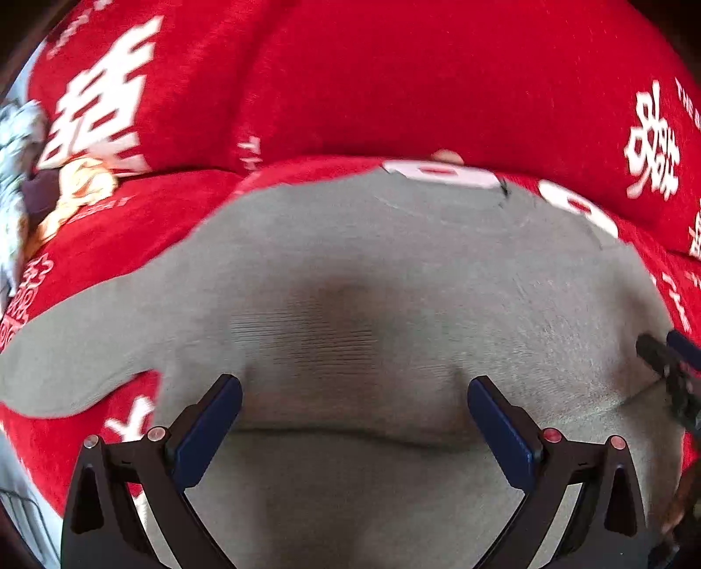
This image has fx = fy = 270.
- I'm wondering how far the grey garment @ (351, 272) is from the point at (485, 86). I need it in mm. Return JSON.
- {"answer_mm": 243}
- I'm wondering how far the red bedcover @ (394, 79) is from the point at (496, 89). I need it in mm. Return JSON.
- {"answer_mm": 107}
- I'm wondering how far the point at (493, 234) is from the point at (241, 297). I need it in mm. Return JSON.
- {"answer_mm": 194}
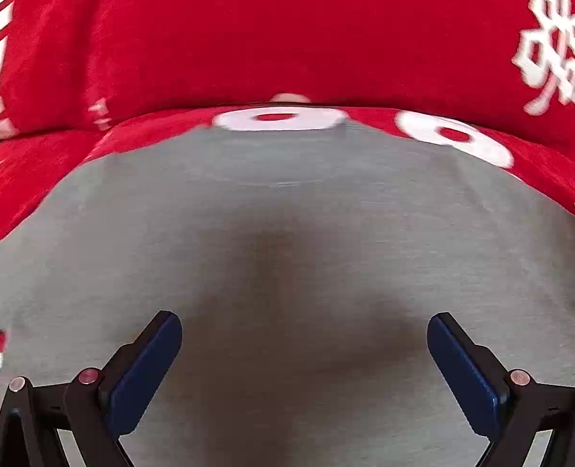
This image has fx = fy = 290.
- I'm wondering how far the red sofa cover @ (252, 13) is from the point at (352, 209). I need it in mm. Return JSON.
- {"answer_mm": 197}
- I'm wondering how far the point at (225, 222) is from the point at (329, 139). I need it in mm. Return JSON.
- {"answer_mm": 121}
- I'm wondering how far the point at (379, 196) is from the point at (453, 182). I need it in mm. Return JSON.
- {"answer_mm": 71}
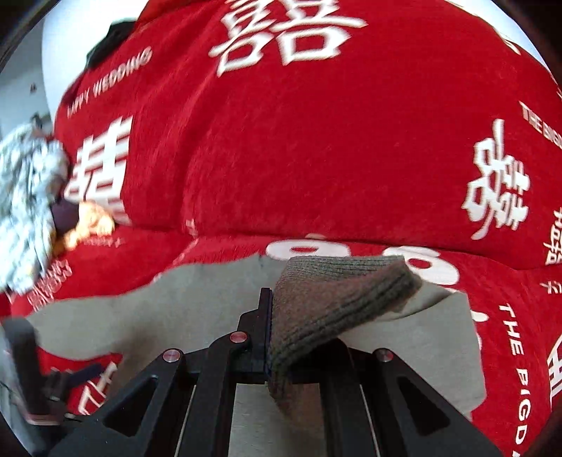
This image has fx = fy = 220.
- I'm wondering how far the point at (129, 184) is from the point at (393, 197). I need it in mm. Return JSON.
- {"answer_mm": 518}
- I'm wondering how far the point at (115, 370) is from the point at (207, 93). I need it in mm. Return JSON.
- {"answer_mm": 444}
- I'm wondering how far the point at (113, 169) is from the point at (335, 212). I need it in mm. Return JSON.
- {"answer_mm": 513}
